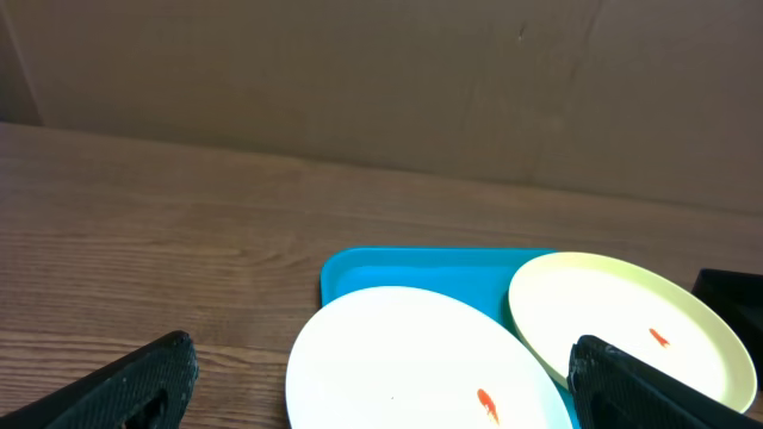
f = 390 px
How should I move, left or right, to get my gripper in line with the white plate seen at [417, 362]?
Right for the white plate seen at [417, 362].

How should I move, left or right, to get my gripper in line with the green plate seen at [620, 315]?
Right for the green plate seen at [620, 315].

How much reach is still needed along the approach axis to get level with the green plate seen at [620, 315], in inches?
8.3 in ahead.

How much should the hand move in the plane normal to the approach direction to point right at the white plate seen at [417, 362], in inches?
It's 1.0 in right and 5.9 in down.

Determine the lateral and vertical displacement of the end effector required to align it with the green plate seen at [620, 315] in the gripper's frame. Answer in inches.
It's 8.8 in right and 6.7 in down.

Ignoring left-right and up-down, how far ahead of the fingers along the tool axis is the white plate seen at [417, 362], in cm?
Around 13.6 cm to go.

